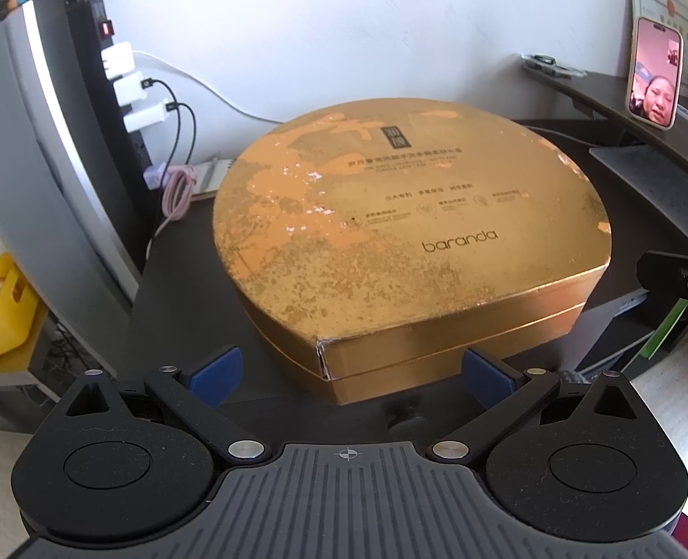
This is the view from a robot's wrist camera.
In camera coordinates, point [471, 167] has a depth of 29.6 cm.
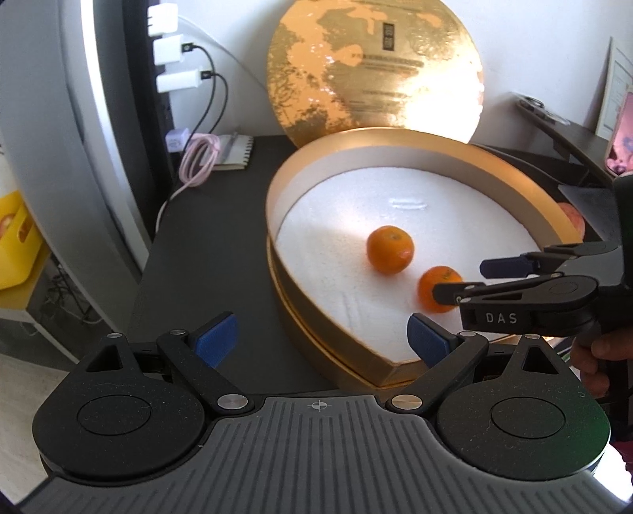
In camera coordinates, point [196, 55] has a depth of 39.9 cm.
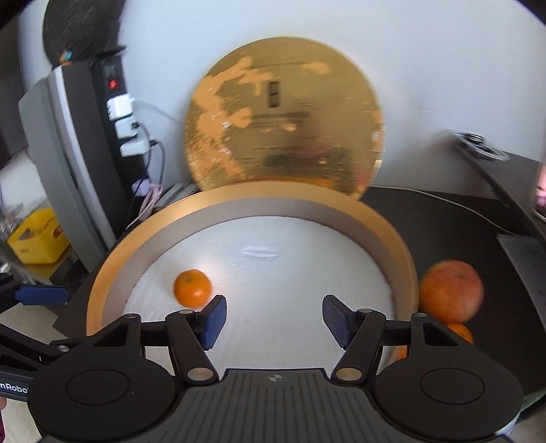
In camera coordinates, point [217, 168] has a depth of 45.3 cm.
